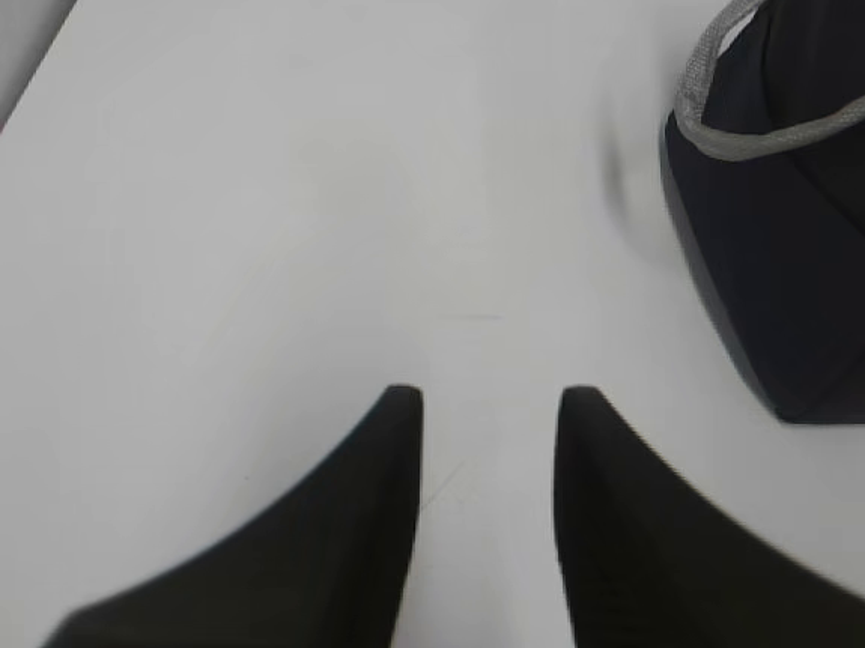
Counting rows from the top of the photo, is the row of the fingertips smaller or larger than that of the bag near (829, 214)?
The row number is larger for the fingertips.
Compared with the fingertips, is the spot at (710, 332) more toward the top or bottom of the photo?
The spot at (710, 332) is closer to the top edge than the fingertips.
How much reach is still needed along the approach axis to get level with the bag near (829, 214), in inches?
The bag near (829, 214) is 8.8 in ahead.
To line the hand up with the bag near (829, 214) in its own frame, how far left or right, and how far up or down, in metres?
Go 0.154 m to the right and 0.028 m down.
